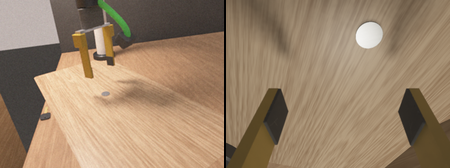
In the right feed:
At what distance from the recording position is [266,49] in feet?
0.477

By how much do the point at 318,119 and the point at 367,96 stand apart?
0.238 feet

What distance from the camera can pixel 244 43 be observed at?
0.466 feet

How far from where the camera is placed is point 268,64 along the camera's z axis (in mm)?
155

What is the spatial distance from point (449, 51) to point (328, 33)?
0.112 meters

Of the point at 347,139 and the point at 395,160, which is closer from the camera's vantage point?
the point at 347,139

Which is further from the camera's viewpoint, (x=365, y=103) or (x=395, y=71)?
(x=365, y=103)

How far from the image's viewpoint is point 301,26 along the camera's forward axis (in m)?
0.132

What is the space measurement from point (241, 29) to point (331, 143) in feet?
0.612

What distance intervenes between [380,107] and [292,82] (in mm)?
107

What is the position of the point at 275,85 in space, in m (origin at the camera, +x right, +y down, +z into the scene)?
(-0.068, 0.001, 0.171)

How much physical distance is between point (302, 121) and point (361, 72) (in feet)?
0.347

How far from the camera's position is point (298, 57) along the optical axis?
0.492 feet

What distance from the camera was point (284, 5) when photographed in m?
0.123

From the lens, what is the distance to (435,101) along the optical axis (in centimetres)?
18.3

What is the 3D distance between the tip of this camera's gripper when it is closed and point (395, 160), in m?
0.596

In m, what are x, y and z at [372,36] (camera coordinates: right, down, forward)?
(0.029, -0.041, 0.134)

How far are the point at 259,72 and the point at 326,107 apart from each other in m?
0.083

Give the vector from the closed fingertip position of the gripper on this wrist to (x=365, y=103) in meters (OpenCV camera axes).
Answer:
(0.029, 0.011, 0.075)

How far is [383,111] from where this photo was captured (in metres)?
0.195

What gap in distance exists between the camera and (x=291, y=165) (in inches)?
11.11

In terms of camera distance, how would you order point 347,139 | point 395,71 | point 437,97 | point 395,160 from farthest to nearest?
point 395,160 > point 347,139 > point 437,97 > point 395,71

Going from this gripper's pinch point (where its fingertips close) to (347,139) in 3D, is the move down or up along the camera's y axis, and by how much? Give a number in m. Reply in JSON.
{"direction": "down", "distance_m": 0.069}

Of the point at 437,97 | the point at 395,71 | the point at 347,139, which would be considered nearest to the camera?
the point at 395,71

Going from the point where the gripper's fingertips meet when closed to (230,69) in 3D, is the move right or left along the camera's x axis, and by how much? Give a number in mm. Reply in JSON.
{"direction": "left", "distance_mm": 113}

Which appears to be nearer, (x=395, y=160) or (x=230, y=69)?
(x=230, y=69)

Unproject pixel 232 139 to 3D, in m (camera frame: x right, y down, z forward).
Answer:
(-0.158, 0.083, 0.235)
